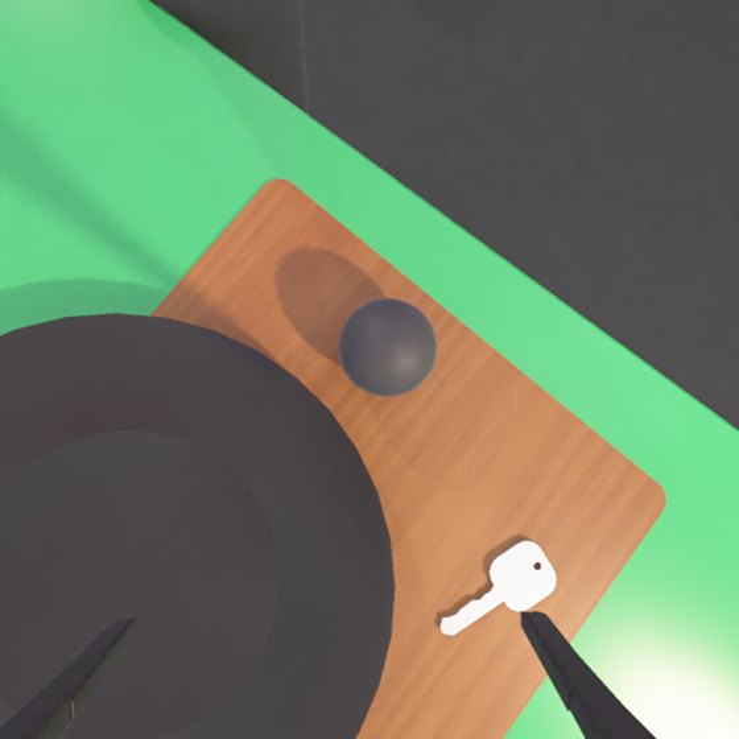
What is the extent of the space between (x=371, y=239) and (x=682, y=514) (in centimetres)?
19.1

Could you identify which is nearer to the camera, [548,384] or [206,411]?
[206,411]

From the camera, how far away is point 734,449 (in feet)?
0.765

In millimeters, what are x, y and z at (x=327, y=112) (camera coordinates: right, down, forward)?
(-72, -443, 858)

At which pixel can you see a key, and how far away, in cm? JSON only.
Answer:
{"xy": [508, 585], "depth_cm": 21.7}

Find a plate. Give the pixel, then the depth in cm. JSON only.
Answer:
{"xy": [185, 535], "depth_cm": 20.6}

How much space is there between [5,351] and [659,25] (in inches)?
46.35

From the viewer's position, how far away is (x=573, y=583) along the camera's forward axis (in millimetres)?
222

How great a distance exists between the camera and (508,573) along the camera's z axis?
0.712ft

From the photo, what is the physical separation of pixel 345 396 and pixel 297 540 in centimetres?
6.3

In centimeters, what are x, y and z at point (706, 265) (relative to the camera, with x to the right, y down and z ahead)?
(61.0, -18.7, 89.9)

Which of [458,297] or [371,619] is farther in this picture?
[458,297]

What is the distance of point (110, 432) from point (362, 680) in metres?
0.142

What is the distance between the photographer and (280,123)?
22.5 centimetres

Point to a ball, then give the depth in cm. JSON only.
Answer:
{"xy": [387, 347], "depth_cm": 18.1}

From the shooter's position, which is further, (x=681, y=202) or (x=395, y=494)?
(x=681, y=202)

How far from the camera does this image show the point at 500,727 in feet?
0.707

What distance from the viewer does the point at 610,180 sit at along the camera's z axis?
0.894 metres

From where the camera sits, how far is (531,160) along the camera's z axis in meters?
0.884

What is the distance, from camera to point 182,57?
223 mm
